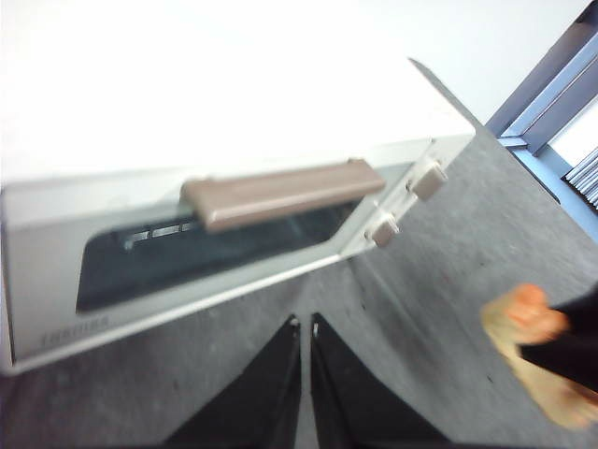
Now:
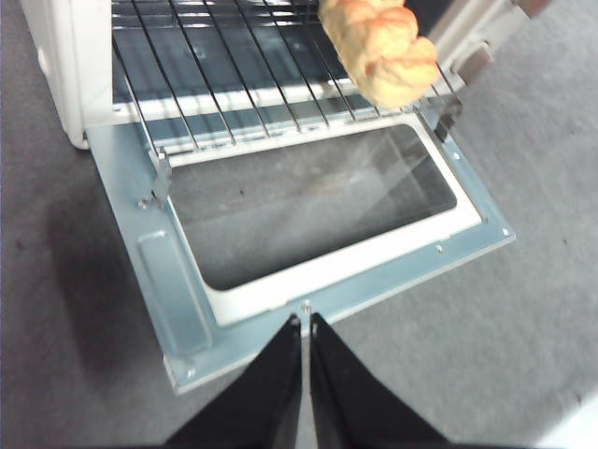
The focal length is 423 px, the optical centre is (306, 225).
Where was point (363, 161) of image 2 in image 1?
hidden
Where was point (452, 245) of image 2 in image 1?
hidden
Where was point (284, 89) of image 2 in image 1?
[215, 277]
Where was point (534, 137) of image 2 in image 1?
[449, 275]
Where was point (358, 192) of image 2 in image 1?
hidden
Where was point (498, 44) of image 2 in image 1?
[402, 214]
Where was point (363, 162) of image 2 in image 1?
hidden
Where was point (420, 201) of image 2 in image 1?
hidden
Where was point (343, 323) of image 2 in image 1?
out of view
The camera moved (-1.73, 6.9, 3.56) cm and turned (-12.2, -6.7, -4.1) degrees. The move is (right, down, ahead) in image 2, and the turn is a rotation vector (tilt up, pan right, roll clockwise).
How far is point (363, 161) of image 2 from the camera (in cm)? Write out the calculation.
Match in image 1: hidden, so can't triangulate
Depth by eye ≈ 39.0 cm
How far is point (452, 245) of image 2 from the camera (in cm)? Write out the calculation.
Match in image 1: hidden, so can't triangulate
Depth by eye ≈ 32.8 cm
